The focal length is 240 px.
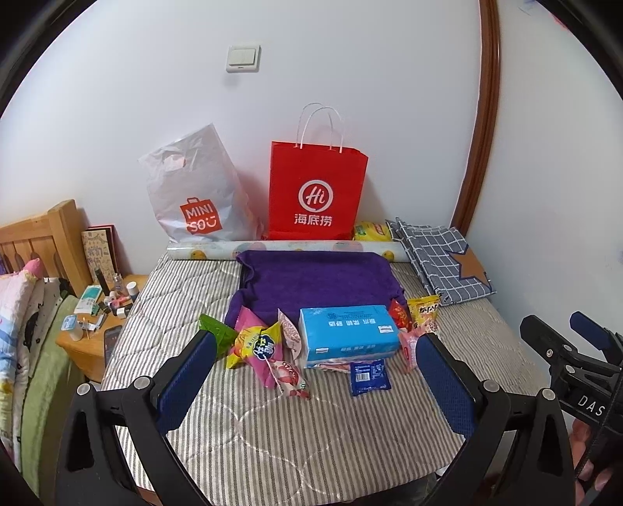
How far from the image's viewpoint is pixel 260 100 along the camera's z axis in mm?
517

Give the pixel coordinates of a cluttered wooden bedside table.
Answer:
[97,323]

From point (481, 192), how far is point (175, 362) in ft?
3.099

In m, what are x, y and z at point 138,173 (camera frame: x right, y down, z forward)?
(-0.545, -0.280, 0.545)

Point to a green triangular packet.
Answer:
[219,335]

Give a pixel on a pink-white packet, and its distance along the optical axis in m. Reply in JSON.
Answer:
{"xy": [290, 376], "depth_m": 0.299}

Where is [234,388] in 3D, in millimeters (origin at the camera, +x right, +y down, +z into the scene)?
(-119, 181, 303)

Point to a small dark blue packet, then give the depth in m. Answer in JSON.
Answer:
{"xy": [369, 376], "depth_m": 0.327}

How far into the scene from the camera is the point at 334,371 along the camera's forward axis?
0.353m

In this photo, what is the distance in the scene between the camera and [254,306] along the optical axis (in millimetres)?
446

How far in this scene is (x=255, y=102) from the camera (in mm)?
516

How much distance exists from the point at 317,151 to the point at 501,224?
0.626m

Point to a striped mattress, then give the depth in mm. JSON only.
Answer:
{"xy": [296, 428], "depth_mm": 267}

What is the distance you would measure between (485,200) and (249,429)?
92.1 centimetres

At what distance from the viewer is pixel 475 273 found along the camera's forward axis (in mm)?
603

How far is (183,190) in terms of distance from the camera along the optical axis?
0.454 meters

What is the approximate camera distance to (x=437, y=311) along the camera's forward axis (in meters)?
0.407

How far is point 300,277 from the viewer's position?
54.0 centimetres

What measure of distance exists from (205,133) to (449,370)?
51.6 centimetres

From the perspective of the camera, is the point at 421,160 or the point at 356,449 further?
the point at 421,160

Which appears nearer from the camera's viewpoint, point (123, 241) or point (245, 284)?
point (245, 284)

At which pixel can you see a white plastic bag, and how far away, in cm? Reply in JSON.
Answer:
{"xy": [197, 202], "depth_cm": 48.7}

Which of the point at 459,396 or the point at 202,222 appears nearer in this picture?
the point at 459,396
